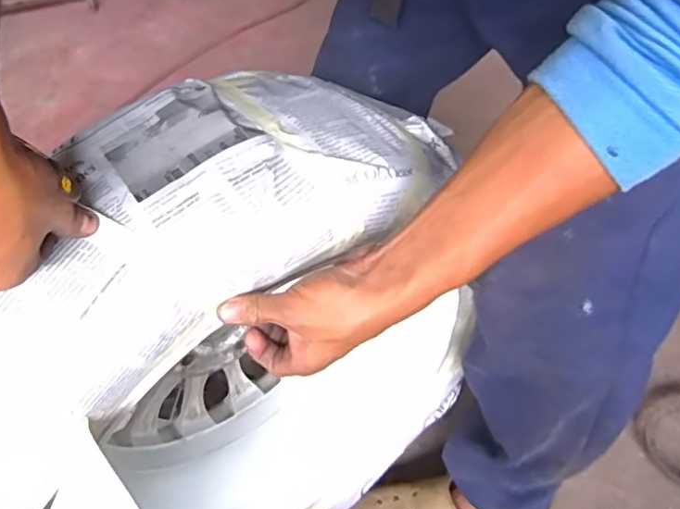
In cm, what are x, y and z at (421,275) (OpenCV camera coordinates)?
(4.0, 0.9, 31.4)

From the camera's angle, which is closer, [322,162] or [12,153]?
[12,153]

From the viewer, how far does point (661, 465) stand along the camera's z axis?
896mm

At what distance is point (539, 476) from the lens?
66.5cm

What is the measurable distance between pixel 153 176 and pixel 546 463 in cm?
51.4

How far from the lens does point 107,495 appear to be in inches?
12.15

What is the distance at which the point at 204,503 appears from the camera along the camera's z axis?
66.1cm

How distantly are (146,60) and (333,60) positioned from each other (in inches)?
50.66

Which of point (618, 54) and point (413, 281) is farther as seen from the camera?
point (413, 281)

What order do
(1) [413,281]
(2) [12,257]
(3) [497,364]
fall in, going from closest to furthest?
(2) [12,257] < (1) [413,281] < (3) [497,364]

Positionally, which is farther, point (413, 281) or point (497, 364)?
point (497, 364)

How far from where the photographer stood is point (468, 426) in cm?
73.8

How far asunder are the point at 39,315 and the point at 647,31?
0.333 m

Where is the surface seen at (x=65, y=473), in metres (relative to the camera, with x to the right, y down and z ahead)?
(-0.157, 0.123, 0.308)

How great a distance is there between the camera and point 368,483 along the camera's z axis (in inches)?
30.24

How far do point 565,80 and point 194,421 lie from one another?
0.631 m

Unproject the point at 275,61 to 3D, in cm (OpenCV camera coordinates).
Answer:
(-20.3, -59.0, 161.0)

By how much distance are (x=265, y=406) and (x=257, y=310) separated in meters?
0.453

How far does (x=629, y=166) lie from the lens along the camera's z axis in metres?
0.271

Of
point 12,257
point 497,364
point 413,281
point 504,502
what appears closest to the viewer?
point 12,257

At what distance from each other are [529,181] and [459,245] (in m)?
0.047

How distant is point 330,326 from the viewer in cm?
32.4

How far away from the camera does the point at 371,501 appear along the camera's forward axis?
78.3cm
